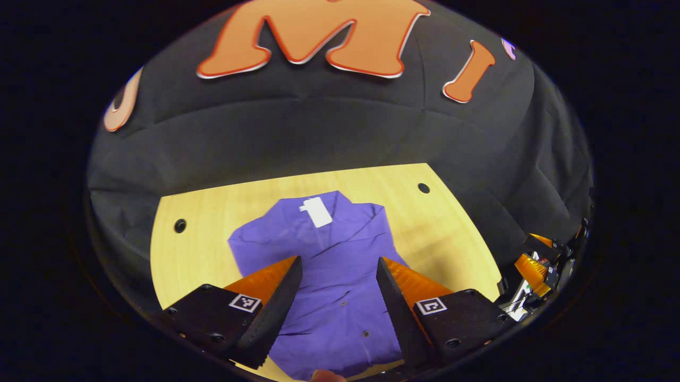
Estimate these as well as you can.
Out of the spot at (359, 264) and the white neck label @ (318, 213), which is closer in?
=> the spot at (359, 264)
Which of the two, the spot at (358, 82) or the pale wooden tabletop @ (223, 212), is further from the camera?
=> the pale wooden tabletop @ (223, 212)
is the spot at (238, 110) more distant from the lens than the black cloth wall @ (340, 138)
=> no
which one is more distant the spot at (379, 314) or the spot at (266, 81)
=> the spot at (379, 314)
The spot at (232, 202) is how far from the camera?
=> approx. 18.7in
Can you tell how far the spot at (363, 224) is from the camera?
=> approx. 18.6in
